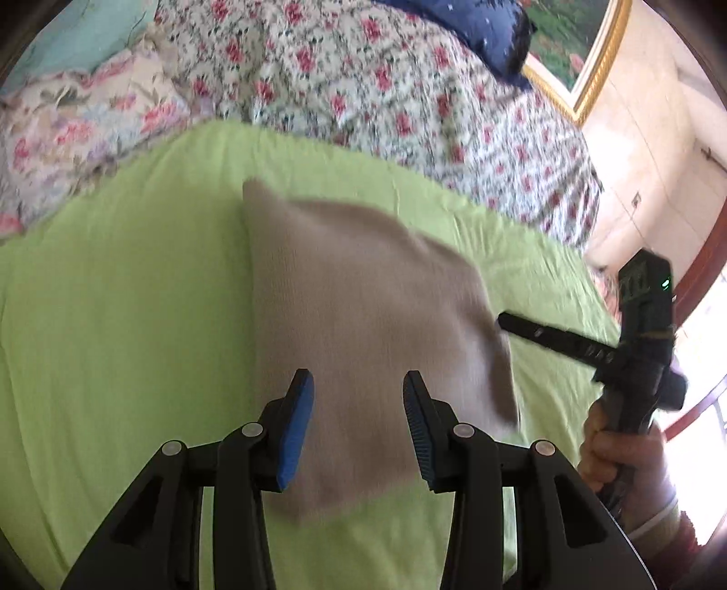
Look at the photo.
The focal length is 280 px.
Does the point at (132,335) lie farther from the camera than the point at (423,282)? No.
I want to know how far the point at (223,143) is from the camera. Around 36.5 cm.
In this photo, does the point at (201,379) lie less than 10 cm from the point the shot was taken from? No.
